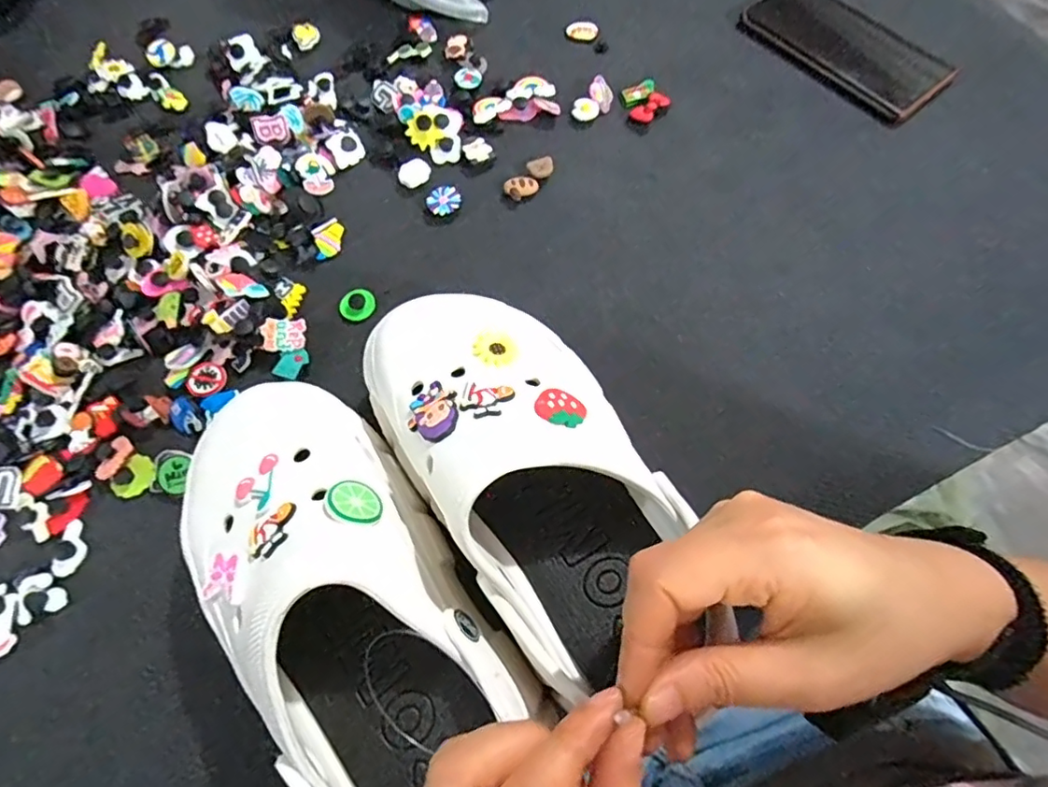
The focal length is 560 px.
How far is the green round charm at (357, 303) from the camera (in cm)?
38.8
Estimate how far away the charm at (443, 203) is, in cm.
41.5
